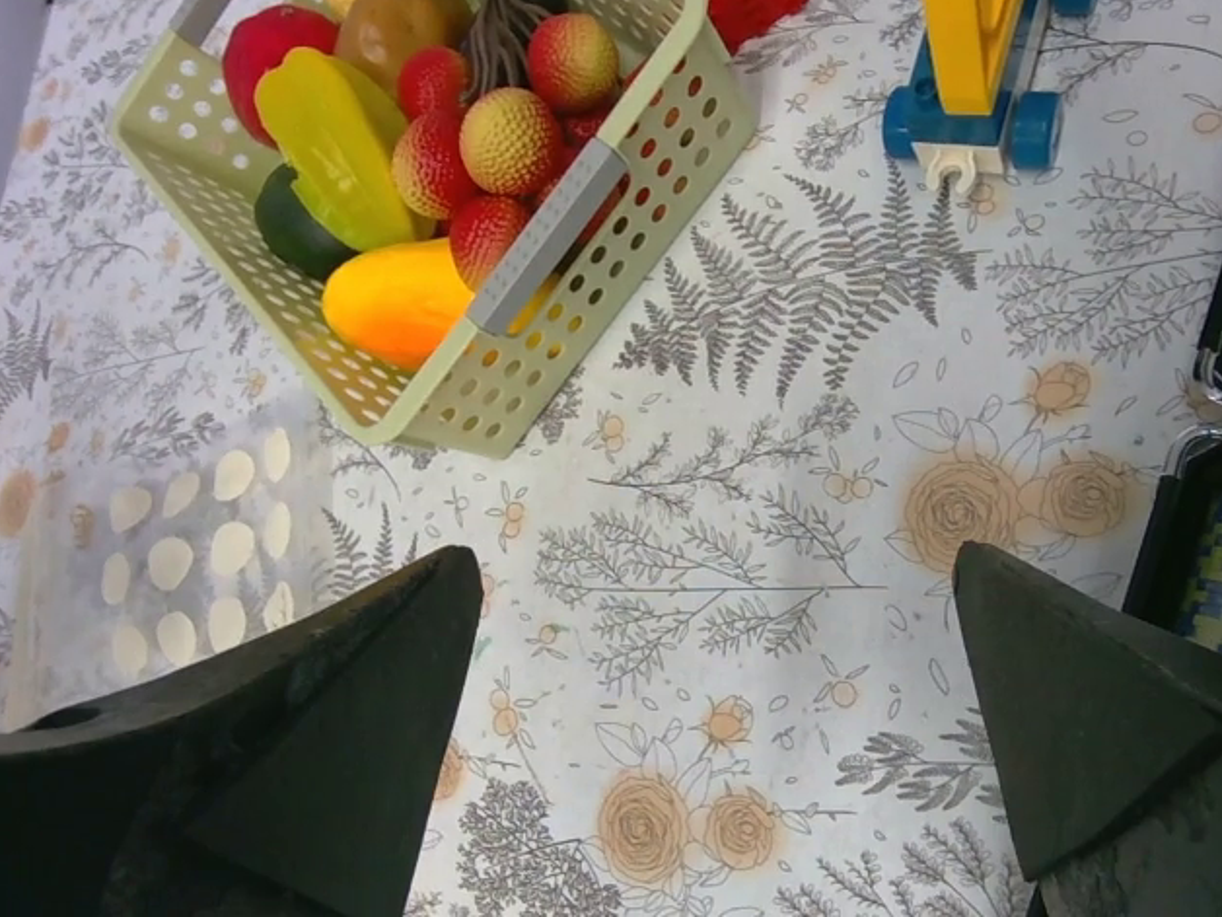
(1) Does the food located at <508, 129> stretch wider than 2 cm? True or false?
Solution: true
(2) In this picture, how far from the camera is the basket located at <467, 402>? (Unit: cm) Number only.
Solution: 33.5
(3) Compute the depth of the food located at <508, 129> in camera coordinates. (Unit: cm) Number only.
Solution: 29.4
